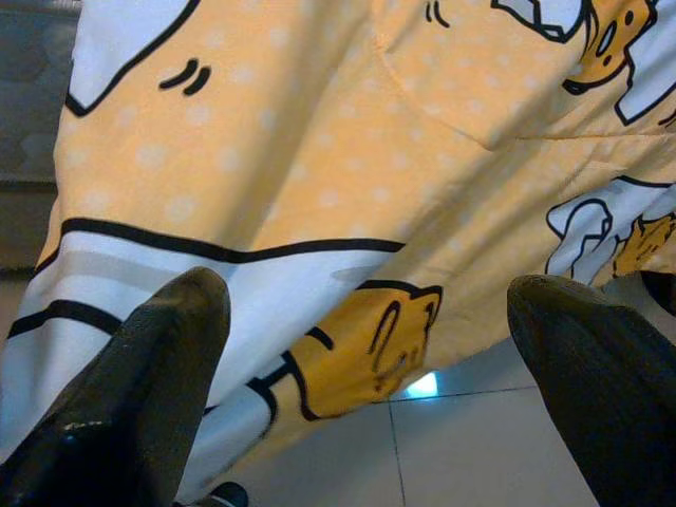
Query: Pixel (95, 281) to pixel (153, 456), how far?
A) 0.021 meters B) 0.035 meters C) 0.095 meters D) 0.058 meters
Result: C
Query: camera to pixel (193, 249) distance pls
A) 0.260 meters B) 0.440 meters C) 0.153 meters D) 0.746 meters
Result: C
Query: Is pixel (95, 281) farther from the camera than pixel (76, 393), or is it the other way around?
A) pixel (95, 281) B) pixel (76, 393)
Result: A
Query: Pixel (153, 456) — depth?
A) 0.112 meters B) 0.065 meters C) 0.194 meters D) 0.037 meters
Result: B
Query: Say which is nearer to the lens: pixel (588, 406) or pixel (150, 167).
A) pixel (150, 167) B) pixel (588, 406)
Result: B
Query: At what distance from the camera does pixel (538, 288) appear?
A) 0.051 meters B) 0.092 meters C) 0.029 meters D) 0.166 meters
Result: B
